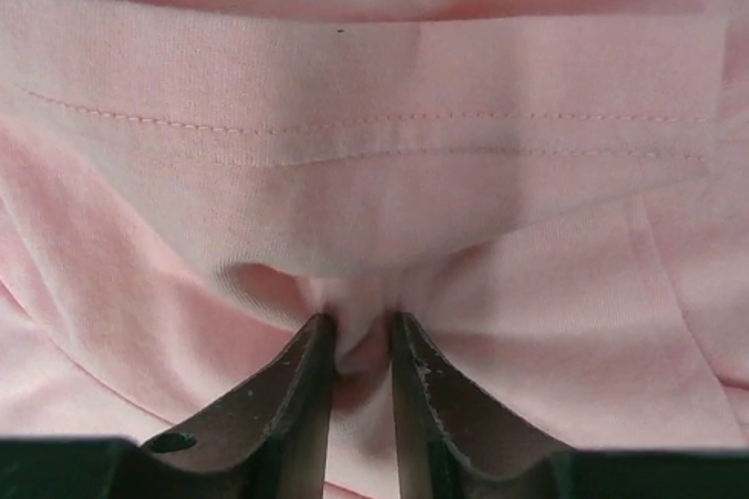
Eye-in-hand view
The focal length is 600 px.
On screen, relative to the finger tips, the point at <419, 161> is higher.
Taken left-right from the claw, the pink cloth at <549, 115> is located 0.04 meters right.
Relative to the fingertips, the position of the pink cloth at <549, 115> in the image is higher.
